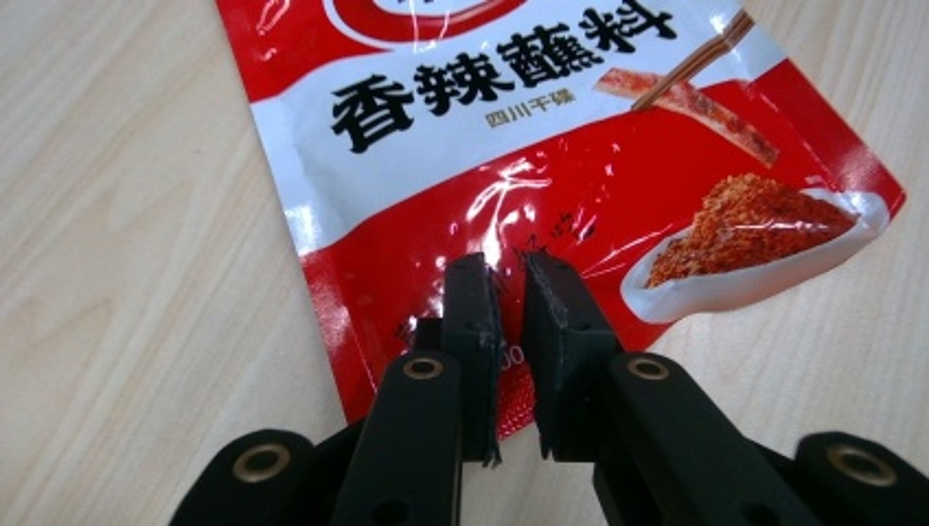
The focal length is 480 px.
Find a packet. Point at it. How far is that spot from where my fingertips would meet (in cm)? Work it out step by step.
Where the fingertips would meet: pixel (507, 290), depth ≈ 11.2 cm
Packet: pixel (459, 141), depth ≈ 13.0 cm
Ahead = object depth - fingertip depth = 13.0 - 11.2 = 1.8 cm
Right of the fingertips ≈ -1.2 cm
Down from the fingertips ≈ -4.0 cm
Distance = sqrt(ahead^2 + right^2 + down^2) = sqrt(1.8^2 + (-1.2)^2 + (-4.0)^2) = 4.5 cm
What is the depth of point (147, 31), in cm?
16.8
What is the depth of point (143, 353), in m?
0.13
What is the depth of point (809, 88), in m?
0.13
